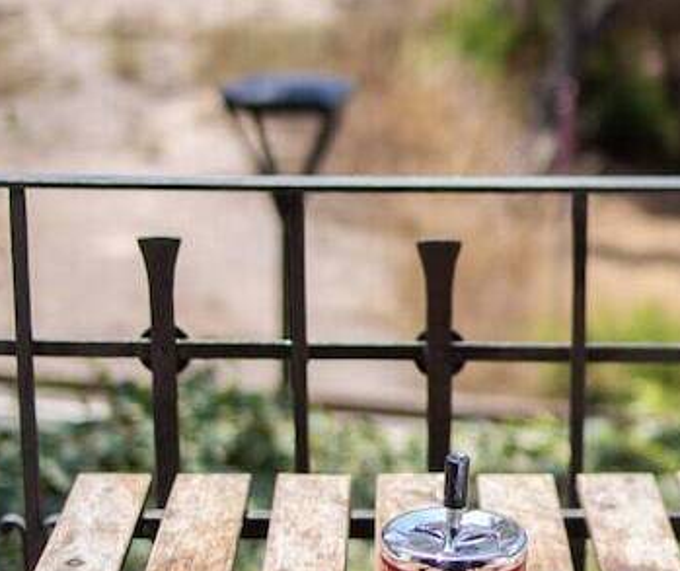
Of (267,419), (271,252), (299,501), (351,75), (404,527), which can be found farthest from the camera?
(351,75)

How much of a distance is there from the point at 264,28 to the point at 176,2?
3.31 m

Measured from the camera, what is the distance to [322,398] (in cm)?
737

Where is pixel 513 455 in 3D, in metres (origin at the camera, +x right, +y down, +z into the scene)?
(0.57, 0.56, 5.32)

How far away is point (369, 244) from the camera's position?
1421 centimetres

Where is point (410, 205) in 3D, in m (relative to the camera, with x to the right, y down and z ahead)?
(0.67, -0.76, 15.37)

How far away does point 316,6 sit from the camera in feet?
74.9

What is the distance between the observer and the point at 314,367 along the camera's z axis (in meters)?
10.8

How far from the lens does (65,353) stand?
257 centimetres

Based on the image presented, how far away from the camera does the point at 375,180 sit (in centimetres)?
256

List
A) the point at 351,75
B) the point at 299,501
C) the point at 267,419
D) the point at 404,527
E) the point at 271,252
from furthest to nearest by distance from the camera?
the point at 351,75 > the point at 271,252 > the point at 267,419 > the point at 299,501 > the point at 404,527

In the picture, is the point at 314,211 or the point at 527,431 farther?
the point at 314,211

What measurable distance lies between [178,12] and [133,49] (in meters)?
2.39

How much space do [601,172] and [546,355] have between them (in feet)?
55.1

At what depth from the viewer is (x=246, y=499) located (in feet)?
7.55

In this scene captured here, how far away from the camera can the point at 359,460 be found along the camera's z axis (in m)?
5.36

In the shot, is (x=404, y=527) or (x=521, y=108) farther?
(x=521, y=108)

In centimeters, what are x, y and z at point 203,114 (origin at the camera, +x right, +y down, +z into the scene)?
(-161, -203, 1923)

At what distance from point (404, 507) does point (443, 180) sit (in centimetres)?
56

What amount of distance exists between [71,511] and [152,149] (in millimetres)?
15801

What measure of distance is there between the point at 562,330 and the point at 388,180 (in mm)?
7573

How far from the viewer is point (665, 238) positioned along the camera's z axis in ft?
54.4
